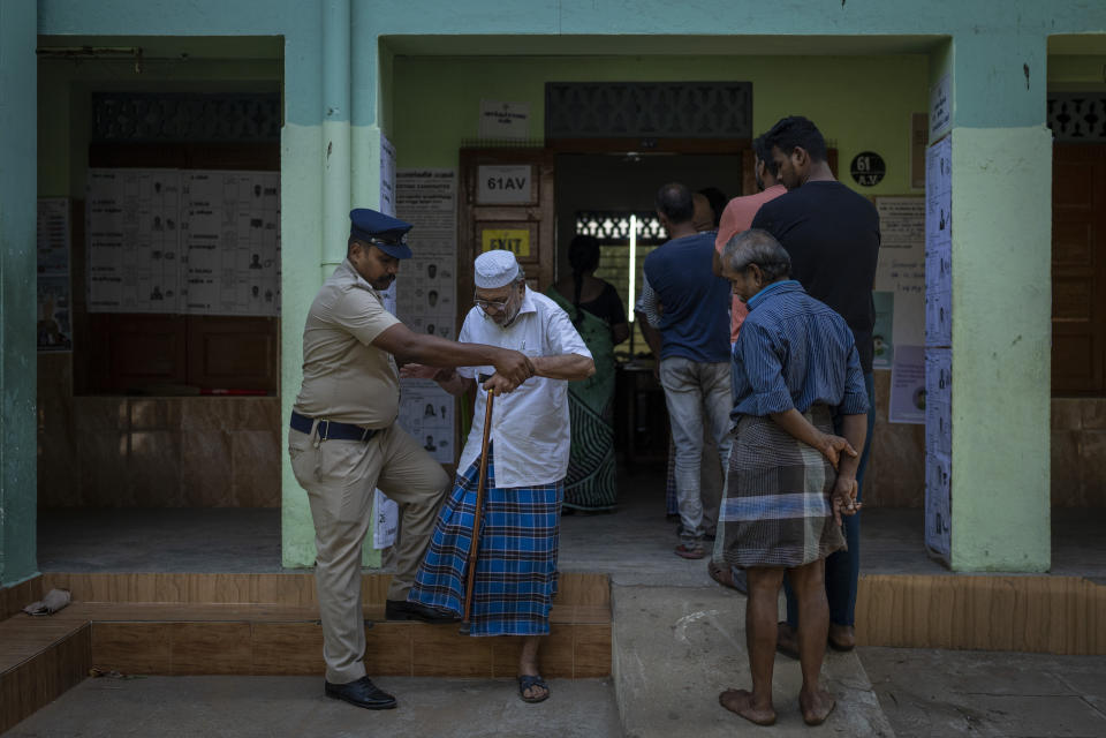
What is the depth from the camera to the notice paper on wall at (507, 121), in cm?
692.2
